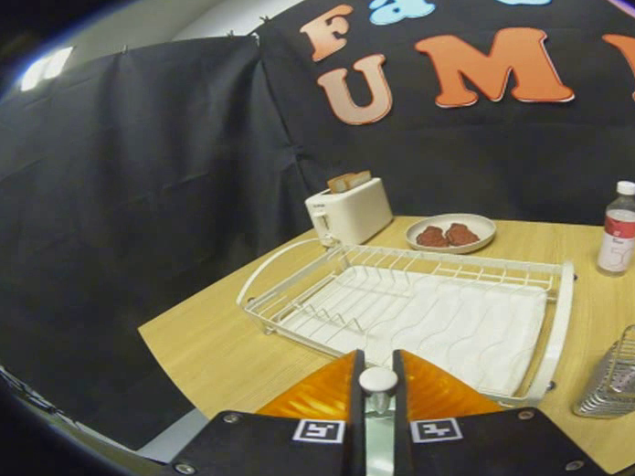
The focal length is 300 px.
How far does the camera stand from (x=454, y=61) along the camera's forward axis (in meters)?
0.52

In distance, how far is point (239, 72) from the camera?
96.1 centimetres

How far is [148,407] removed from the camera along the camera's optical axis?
855 millimetres

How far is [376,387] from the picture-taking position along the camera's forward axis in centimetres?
10.2

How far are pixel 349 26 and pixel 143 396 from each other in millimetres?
1388

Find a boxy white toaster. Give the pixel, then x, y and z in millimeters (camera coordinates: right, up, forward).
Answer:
(349, 212), at (71, 57, 670)

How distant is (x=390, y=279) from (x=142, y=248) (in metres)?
0.80

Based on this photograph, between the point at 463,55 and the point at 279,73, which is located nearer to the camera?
the point at 463,55

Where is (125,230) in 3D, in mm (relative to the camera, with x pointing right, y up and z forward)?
(-641, 45, 812)

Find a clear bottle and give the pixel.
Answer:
(620, 228)

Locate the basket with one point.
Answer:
[631, 371]

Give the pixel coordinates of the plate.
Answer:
(379, 458)

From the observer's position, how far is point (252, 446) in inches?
2.60

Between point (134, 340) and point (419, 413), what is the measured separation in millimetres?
1064

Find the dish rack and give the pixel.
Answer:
[562, 323]

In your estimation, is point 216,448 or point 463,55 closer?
point 216,448

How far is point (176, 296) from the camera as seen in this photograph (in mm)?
924

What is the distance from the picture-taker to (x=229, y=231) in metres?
1.02

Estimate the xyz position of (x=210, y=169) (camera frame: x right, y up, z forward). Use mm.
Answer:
(-377, 242, 961)

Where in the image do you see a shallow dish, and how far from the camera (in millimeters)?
(481, 243), 502 millimeters

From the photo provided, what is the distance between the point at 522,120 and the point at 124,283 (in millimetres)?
1193

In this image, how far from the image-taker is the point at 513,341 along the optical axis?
277mm

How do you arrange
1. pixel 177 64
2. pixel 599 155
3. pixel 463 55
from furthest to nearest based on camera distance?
pixel 177 64 > pixel 463 55 > pixel 599 155
